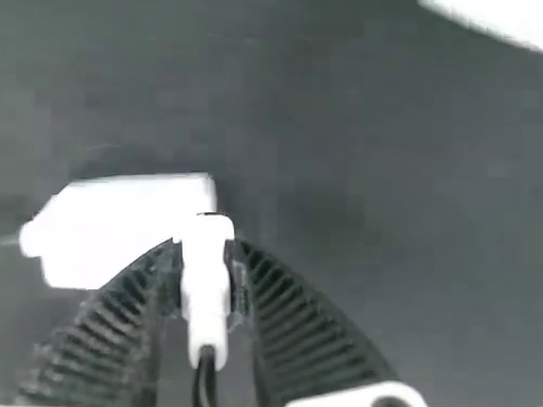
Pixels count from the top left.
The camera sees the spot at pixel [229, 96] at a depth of 15.7 cm.
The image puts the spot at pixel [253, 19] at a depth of 15.0 cm.
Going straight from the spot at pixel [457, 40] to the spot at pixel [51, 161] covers 14.0 cm.
